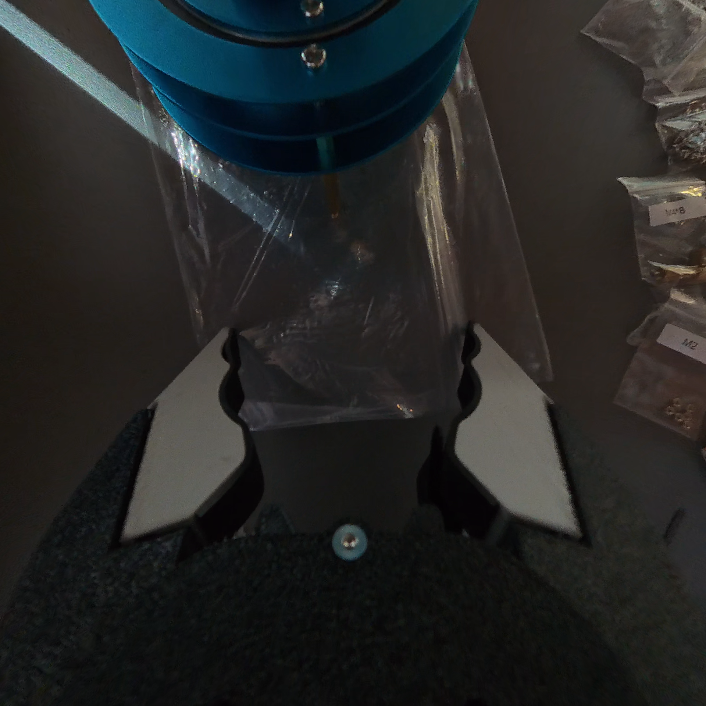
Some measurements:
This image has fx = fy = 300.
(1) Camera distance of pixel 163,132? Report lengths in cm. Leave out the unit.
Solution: 15.8
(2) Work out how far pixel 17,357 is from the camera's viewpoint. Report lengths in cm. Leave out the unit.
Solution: 15.0
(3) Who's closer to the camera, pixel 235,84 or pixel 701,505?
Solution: pixel 235,84
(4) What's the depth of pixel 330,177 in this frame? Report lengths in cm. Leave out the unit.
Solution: 14.2
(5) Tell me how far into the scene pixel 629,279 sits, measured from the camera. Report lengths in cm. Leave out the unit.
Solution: 14.8
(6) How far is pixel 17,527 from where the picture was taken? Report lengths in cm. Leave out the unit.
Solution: 14.3
